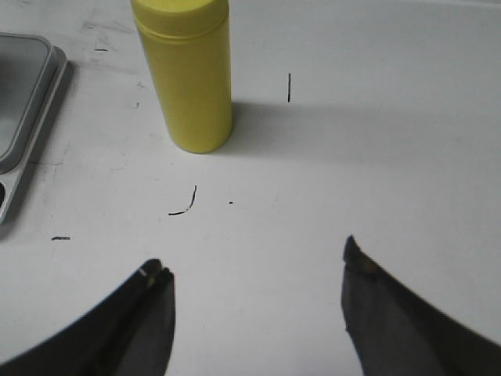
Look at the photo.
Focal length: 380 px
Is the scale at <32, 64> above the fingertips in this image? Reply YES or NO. YES
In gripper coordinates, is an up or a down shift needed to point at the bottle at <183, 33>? up
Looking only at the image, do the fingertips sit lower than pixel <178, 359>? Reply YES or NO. NO
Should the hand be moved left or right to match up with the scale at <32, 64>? left
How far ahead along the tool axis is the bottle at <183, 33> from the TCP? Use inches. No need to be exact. 6 inches
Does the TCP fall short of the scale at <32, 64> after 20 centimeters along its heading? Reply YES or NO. YES
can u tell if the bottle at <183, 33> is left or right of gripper left
